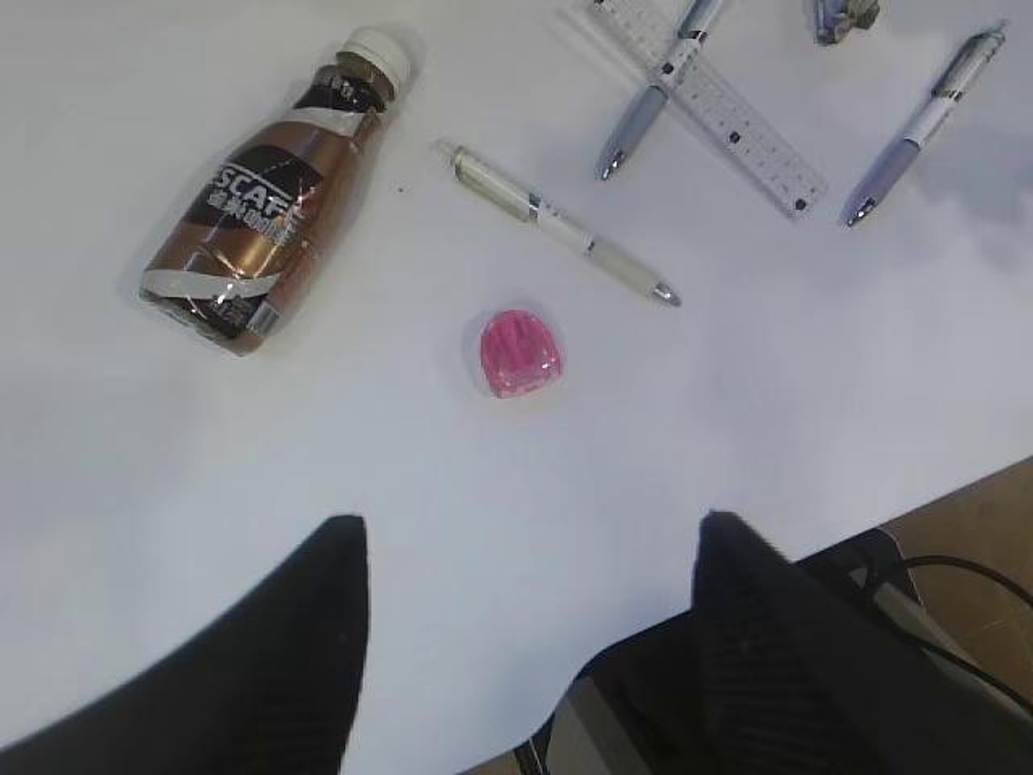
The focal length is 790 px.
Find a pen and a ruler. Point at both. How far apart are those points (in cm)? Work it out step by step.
Pen: at (475, 173), depth ≈ 40.5 cm
Ruler: at (639, 31), depth ≈ 42.7 cm
Gap in the image plane ≈ 11.8 cm
Depth gap = 42.7 - 40.5 = 2.2 cm
Total distance = √(gap in the image plane² + depth gap²) = √(11.8² + 2.2²) = 12.0 cm
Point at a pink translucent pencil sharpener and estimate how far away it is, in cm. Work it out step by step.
Position in the image: (522, 362)
Edges: (502, 313), (533, 391)
Span in pixels = √((533 - 502)² + (391 - 313)²) = 84 px
True span ≈ 4.1 cm
Depth = focal length · true span / span in pixels = 790 · 4.1 / 84 = 38.6 cm
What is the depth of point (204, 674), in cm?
7.7
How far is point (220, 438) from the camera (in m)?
0.390
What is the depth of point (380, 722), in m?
0.380
